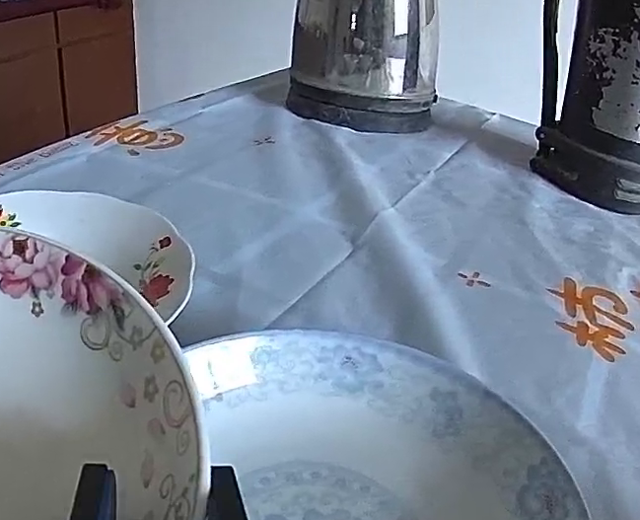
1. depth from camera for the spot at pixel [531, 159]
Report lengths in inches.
23.6 inches
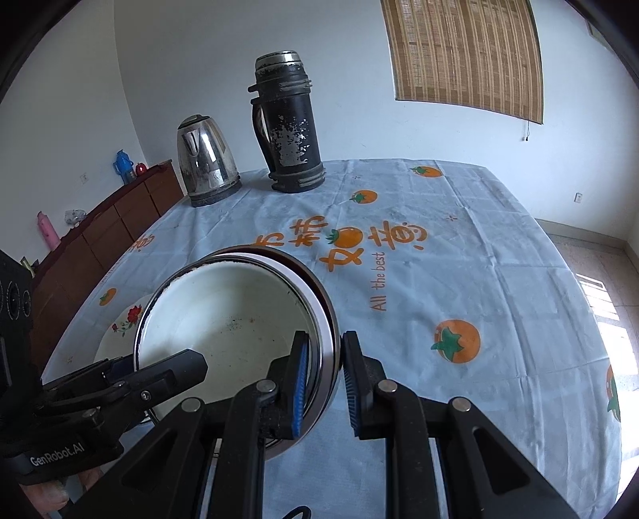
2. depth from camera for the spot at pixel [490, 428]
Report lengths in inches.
1.9 inches
